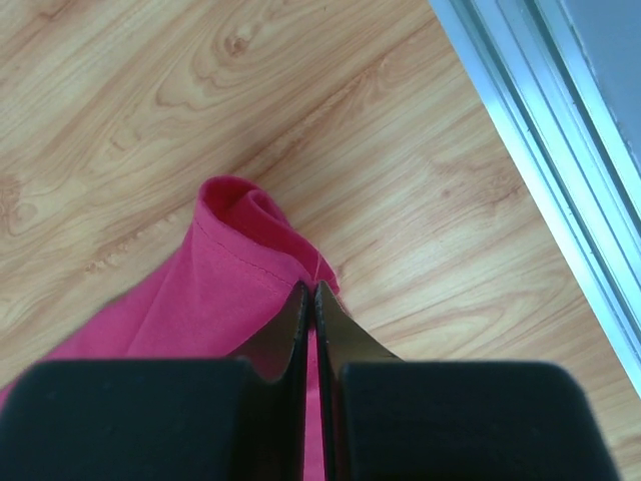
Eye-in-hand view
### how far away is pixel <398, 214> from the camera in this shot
Around 19.6 cm

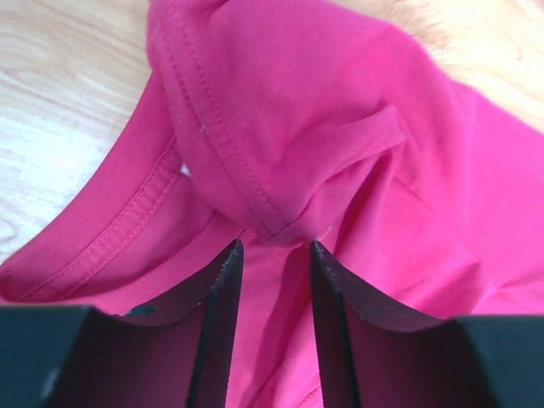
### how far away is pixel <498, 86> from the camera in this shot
Around 19.8 cm

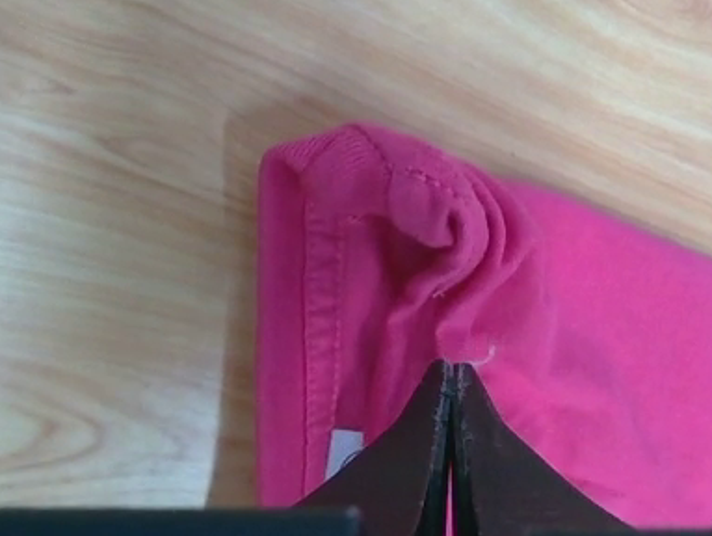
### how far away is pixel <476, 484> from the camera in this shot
Around 8.5 cm

